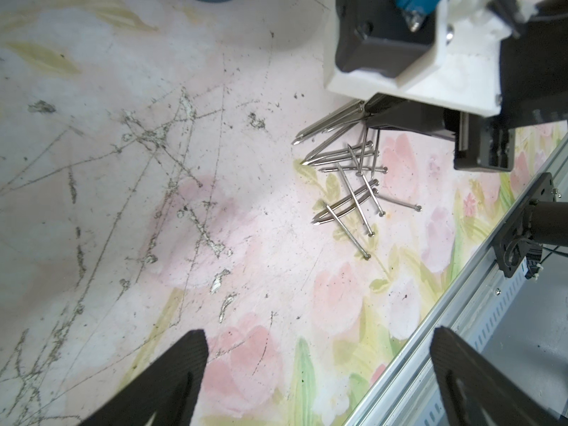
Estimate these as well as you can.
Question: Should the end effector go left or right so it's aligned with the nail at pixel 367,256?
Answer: Right

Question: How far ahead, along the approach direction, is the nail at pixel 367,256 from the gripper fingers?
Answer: ~12.4 cm

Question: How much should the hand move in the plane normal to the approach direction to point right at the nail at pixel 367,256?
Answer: 4.7 cm right, 5.6 cm down

